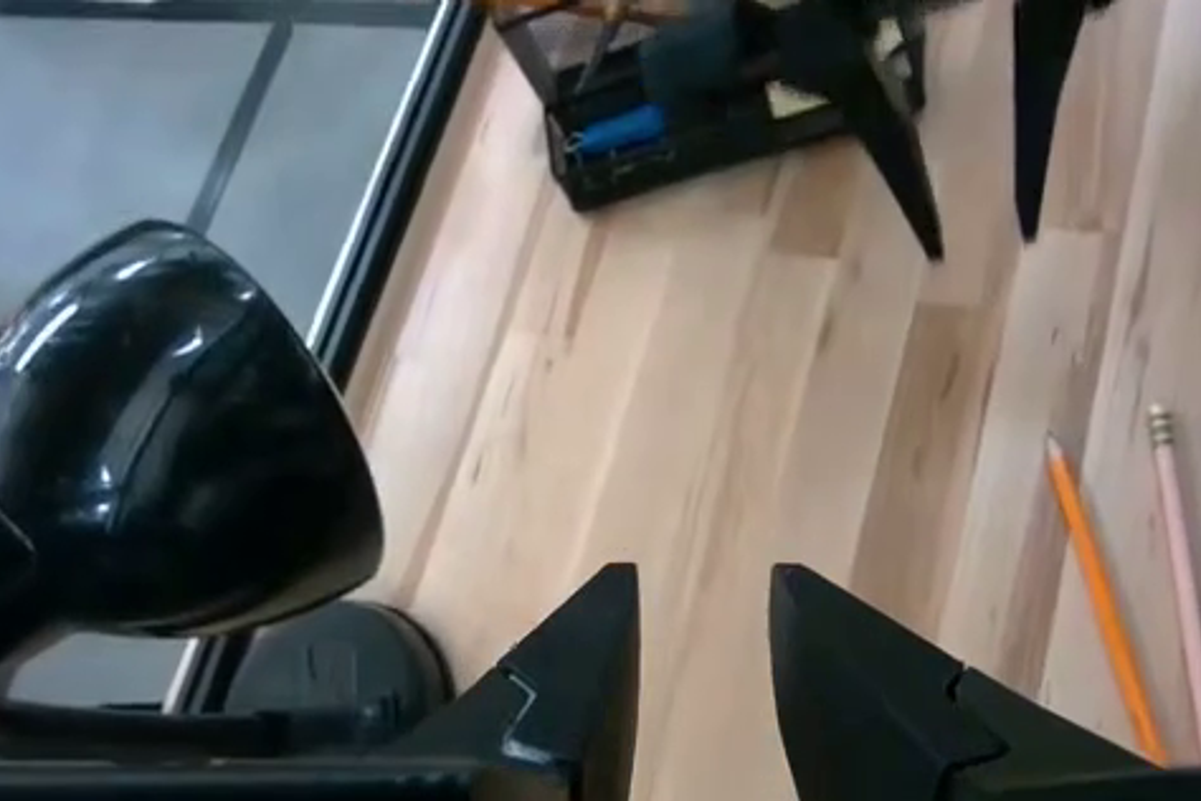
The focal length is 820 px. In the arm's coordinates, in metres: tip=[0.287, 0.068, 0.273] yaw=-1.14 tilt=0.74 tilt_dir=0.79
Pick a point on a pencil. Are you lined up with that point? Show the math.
Pencil: pixel (1126, 670)
Spot straight below the gripper: (865, 704)
Offset right in the image ≈ 0.105 m
Offset up in the image ≈ 0.011 m
Image right, in the arm's axes = (cos(yaw), sin(yaw)) = (cos(-1.14), sin(-1.14)) = (0.418, -0.909)
Image up, in the arm's axes = (-sin(yaw), cos(yaw)) = (0.909, 0.418)
Move = offset right × image right + offset up × image up = 0.105 × (0.418, -0.909) + 0.011 × (0.909, 0.418) = (0.054, -0.091) m
Target = tip + move = (0.287, 0.068) + (0.054, -0.091) = (0.341, -0.023) m
Length of the move = √(0.054² + (-0.091)²) = 0.106 m
Lined up (within 0.02 m)? 0.106 ≥ 0.02, so no
